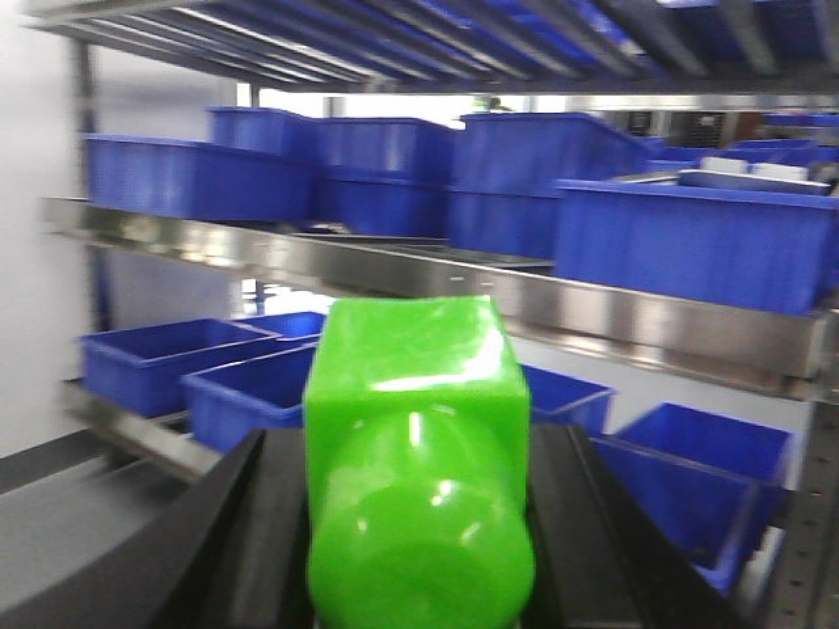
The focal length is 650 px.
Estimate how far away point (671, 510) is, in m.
1.448
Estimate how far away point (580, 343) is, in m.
0.997
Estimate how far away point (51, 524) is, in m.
2.164
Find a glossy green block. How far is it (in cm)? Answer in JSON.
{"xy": [417, 444], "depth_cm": 8.8}
